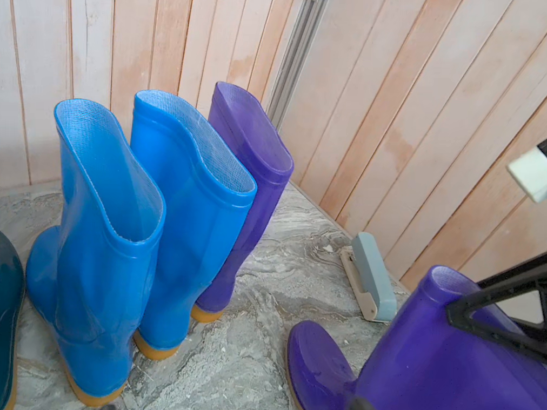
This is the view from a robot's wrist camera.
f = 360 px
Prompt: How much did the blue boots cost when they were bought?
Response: I can't tell what the blue boots cost from the photo.

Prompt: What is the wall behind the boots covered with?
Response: Wooden planks

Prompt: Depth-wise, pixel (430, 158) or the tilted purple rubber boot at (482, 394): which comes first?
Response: the tilted purple rubber boot at (482, 394)

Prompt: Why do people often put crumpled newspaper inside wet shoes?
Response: The newspaper soaks up moisture, so the shoes dry faster and keep their shape.

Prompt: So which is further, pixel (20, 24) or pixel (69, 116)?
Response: pixel (20, 24)

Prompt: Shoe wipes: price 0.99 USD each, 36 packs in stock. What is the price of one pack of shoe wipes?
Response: One pack of shoe wipes costs 0.99 USD.

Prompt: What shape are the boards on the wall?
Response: Long, narrow strips

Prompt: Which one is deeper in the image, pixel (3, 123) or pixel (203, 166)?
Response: pixel (3, 123)

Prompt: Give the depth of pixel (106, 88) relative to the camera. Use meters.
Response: 0.592 meters

